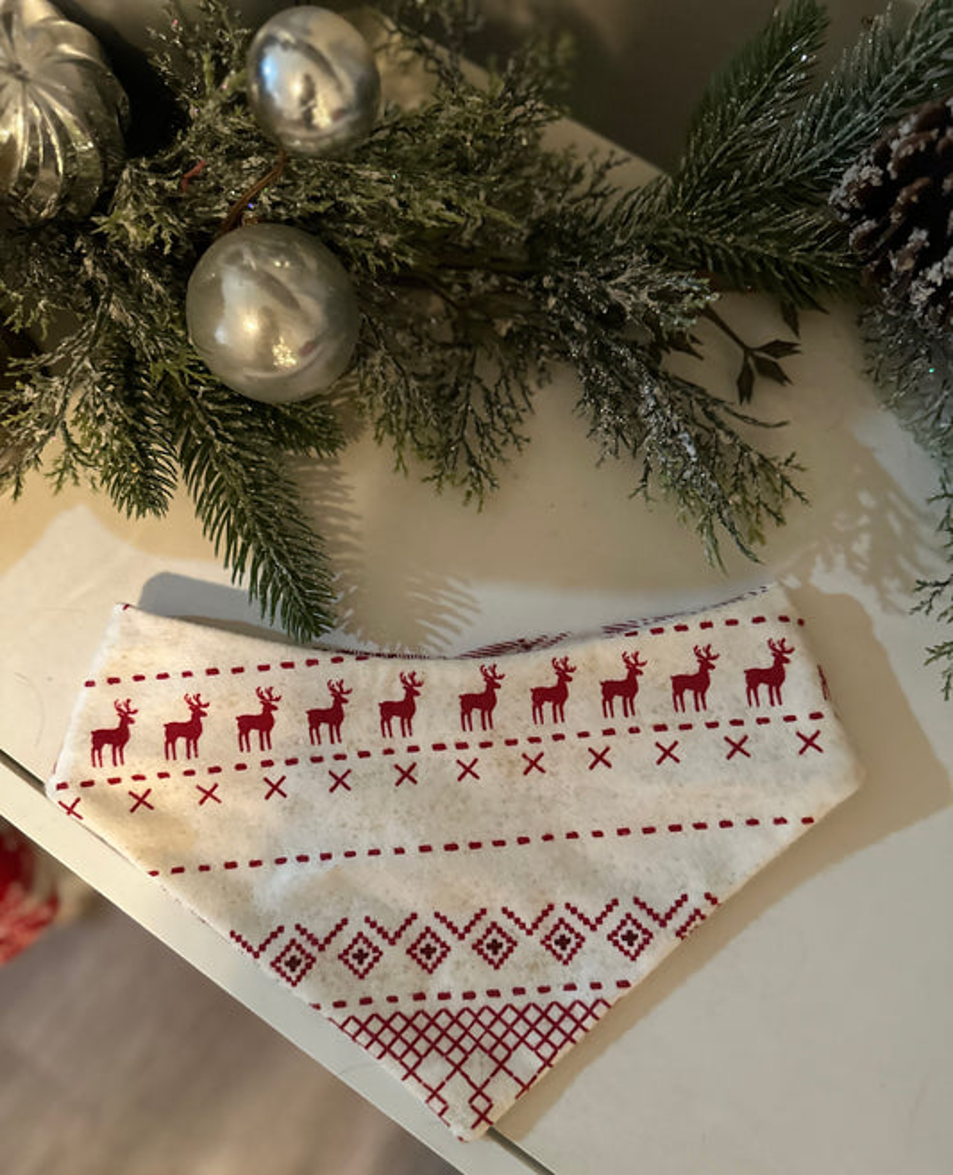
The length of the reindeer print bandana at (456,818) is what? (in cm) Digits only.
28.0
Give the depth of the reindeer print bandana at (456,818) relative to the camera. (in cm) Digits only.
50.6
